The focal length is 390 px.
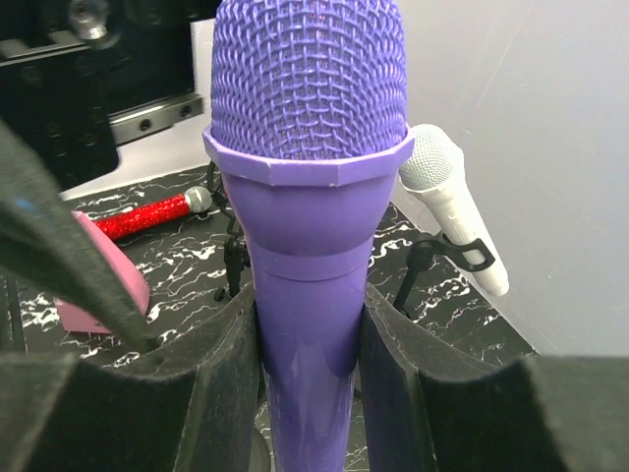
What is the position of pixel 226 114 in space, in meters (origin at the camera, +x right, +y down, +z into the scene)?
(-0.018, -0.025, 0.077)

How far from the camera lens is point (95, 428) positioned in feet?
0.126

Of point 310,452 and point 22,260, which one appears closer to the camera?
point 22,260

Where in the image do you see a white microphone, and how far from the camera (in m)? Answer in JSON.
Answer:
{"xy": [452, 211], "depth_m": 0.311}

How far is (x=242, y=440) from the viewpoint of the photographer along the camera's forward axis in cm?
9.4

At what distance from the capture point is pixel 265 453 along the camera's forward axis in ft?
1.630

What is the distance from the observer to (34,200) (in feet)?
0.295

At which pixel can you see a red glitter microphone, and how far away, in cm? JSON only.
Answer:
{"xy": [147, 214], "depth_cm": 69.8}

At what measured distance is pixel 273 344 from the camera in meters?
0.117

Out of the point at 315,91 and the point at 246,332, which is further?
the point at 246,332

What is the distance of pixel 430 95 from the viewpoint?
68.5 centimetres

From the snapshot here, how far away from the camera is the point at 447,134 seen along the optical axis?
679mm

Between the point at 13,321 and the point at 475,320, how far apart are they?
746mm

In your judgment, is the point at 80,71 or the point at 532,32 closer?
the point at 80,71

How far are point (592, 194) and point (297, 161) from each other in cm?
57.7

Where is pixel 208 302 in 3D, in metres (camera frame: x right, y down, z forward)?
(-0.175, 0.103, 0.636)

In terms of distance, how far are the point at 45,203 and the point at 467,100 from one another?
65.9 centimetres

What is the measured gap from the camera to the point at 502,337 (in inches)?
25.99

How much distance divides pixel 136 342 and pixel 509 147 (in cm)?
62.2
